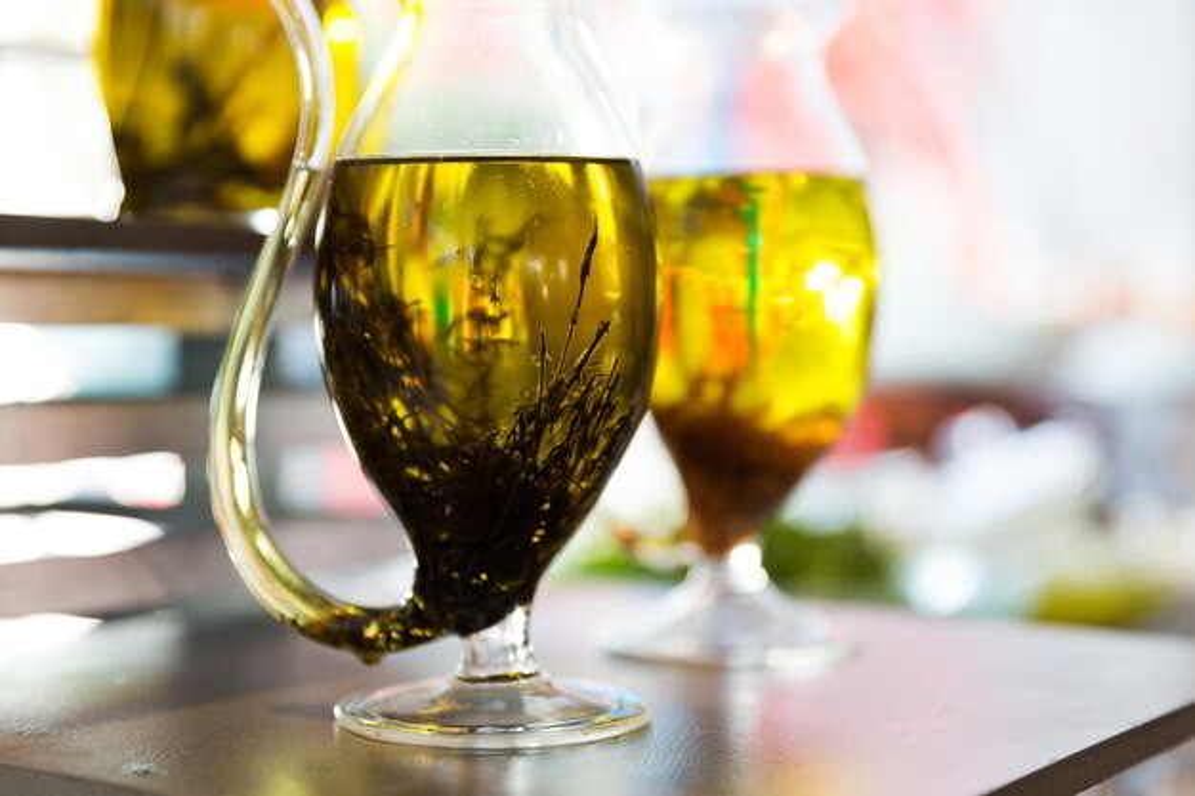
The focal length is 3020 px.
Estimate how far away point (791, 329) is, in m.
0.696
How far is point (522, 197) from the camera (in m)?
0.578
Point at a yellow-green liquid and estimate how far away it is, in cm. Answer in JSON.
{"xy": [485, 357], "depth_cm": 57.7}
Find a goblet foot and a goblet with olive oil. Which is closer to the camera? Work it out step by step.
Goblet foot: at (493, 712), depth ≈ 59.3 cm
Goblet with olive oil: at (751, 394), depth ≈ 70.2 cm
Depths: 59.3 < 70.2
Answer: goblet foot
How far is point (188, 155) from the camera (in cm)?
71.3
